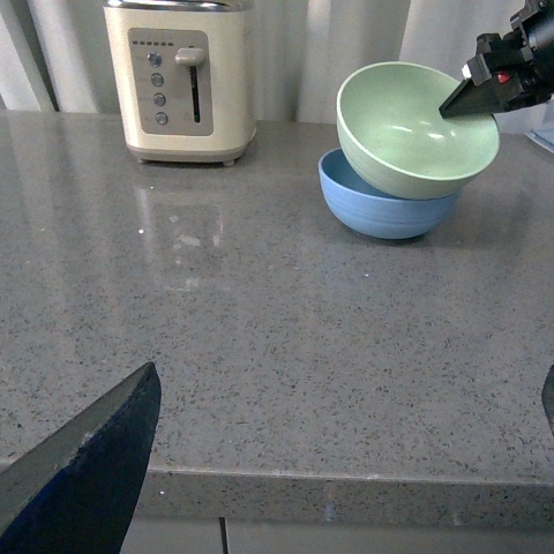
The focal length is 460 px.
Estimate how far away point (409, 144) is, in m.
0.444
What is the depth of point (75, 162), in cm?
58.5
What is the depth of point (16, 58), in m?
0.732
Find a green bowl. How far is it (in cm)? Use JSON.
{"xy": [411, 152], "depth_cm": 44.3}
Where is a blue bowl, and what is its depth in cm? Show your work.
Pixel: (372, 212)
Edges: (321, 180), (440, 222)
Apparent size = sqrt((440 - 321)**2 + (222 - 180)**2) = 126 px
Real size ~ 11.0 cm
Depth = focal length * real size / apparent size = 460 * 11.0 / 126 = 40.2 cm
